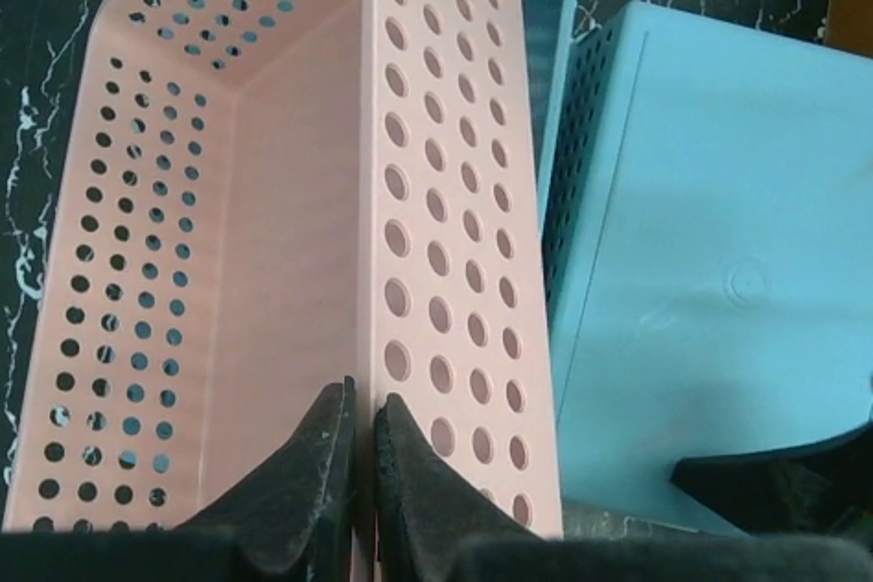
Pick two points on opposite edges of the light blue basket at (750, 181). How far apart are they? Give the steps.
Real size ≈ 26.1 cm
Opposite edges: (668, 521), (778, 38)
Size in pixels = √((778 − 668)² + (521 − 38)²) = 495 px
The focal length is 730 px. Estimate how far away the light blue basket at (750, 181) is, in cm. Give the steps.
Depth = focal length × real size / size in pixels = 730 × 26.1 / 495 = 38.5 cm
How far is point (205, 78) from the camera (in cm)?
32.2
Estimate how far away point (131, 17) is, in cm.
29.9
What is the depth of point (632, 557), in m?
0.033
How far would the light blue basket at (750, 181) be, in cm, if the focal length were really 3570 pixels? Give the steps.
Depth = focal length × real size / size in pixels = 3570 × 26.1 / 495 = 188.2 cm
